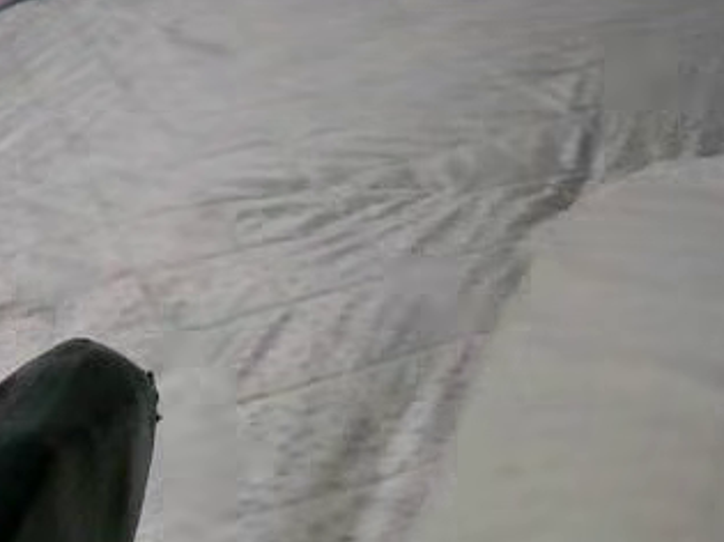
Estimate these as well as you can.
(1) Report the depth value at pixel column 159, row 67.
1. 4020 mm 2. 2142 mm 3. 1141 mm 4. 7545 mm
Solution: 3
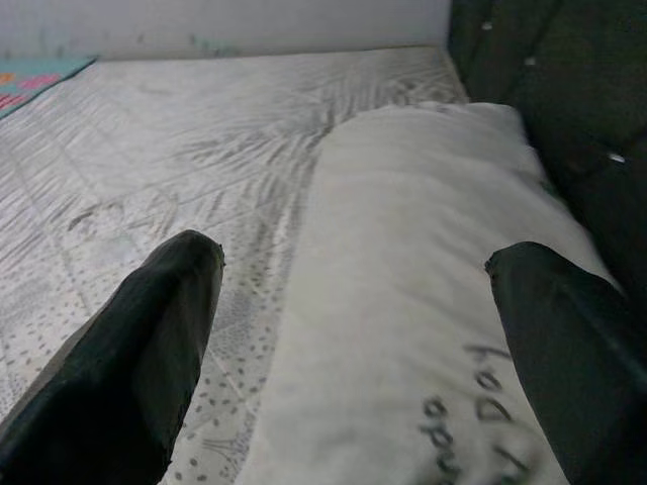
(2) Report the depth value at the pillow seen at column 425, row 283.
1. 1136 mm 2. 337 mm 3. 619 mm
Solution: 2
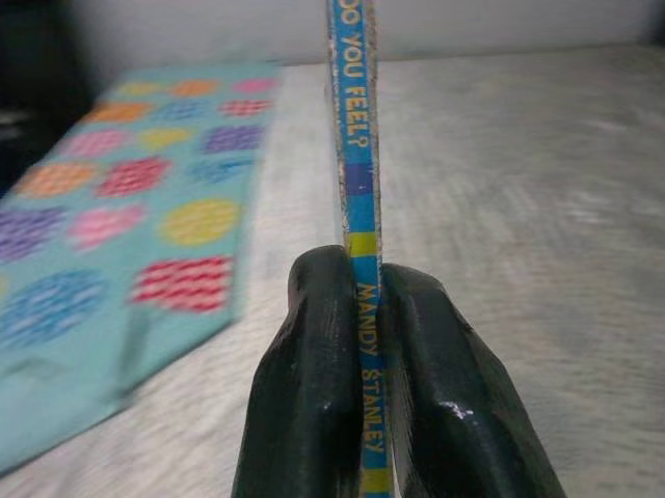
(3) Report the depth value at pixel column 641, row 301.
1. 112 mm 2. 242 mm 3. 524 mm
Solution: 3
